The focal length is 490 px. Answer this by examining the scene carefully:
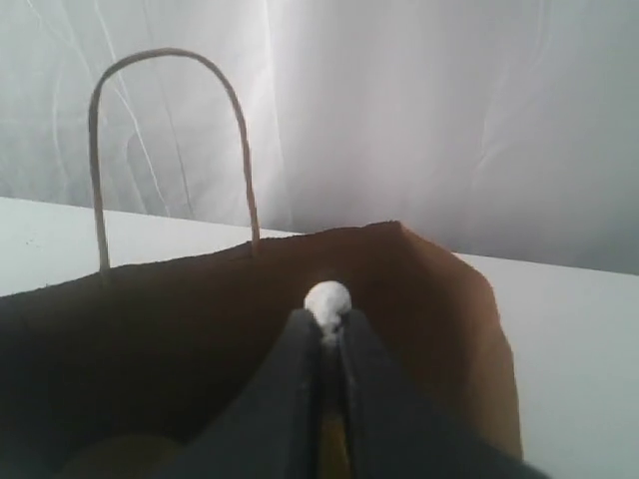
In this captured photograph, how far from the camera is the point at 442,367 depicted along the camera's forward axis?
0.856ft

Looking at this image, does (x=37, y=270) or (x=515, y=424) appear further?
(x=37, y=270)

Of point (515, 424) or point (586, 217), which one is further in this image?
point (586, 217)

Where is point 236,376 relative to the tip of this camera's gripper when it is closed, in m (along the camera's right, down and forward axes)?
(-0.053, 0.066, 0.191)

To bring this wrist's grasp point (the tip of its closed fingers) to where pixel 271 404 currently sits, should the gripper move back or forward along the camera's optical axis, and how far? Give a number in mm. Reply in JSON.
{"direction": "back", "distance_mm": 42}

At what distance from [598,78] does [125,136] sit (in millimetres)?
607

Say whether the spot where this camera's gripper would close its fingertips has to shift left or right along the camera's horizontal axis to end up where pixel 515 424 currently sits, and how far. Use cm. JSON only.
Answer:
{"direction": "right", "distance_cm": 6.9}

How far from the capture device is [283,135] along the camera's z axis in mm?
642

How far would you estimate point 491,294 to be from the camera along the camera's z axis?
0.705ft

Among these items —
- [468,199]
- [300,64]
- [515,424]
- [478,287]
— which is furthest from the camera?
[468,199]

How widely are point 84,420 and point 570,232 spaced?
1.969 ft

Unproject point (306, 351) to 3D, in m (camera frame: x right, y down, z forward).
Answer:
(-0.002, 0.026, 0.096)

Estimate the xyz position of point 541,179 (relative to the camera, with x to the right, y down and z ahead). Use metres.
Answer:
(0.273, -0.048, 0.605)

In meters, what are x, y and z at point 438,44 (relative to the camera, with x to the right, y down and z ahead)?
(0.126, -0.183, 0.518)

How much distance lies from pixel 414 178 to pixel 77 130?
499 millimetres

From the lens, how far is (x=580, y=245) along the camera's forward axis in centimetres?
66.1

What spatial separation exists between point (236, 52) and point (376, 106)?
177mm

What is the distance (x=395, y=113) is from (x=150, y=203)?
438mm

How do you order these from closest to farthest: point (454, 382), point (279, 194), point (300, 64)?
1. point (454, 382)
2. point (300, 64)
3. point (279, 194)

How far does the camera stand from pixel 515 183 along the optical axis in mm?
616

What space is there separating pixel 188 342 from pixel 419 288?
0.426ft

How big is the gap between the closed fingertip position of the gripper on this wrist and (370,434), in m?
0.052

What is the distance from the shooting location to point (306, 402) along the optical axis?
3.15 inches

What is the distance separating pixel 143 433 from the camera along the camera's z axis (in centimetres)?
29.0

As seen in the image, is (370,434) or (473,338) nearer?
(370,434)

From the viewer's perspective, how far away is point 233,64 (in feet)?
1.948

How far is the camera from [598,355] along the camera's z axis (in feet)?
1.641
